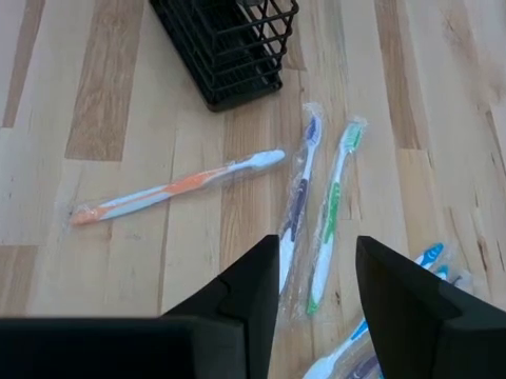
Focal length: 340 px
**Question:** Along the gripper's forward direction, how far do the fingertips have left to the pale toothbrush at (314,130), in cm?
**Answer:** about 23.6 cm

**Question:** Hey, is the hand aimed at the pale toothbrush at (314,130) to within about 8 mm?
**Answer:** no

